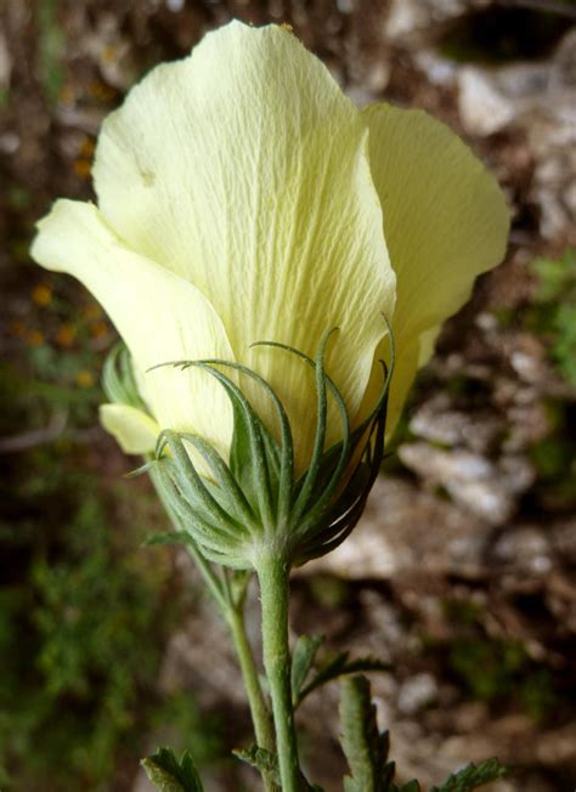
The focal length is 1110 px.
Prompt: If I'm looking through this camera, how far away is the plant stalk at column 278, row 666?
a: 24.8 centimetres
b: 13.2 centimetres
Response: b: 13.2 centimetres

Prompt: 5 centimetres wide hole, the flower petal at column 259, row 204 pass or not
a: Yes
b: No
Response: a: Yes

Prompt: longest dimension the green sepal at column 248, row 446
a: 1.2 centimetres
b: 2.3 centimetres
c: 0.6 centimetres
Response: b: 2.3 centimetres

Prompt: I need the width of the plant stalk at column 278, row 666.
Response: 0.3 centimetres.

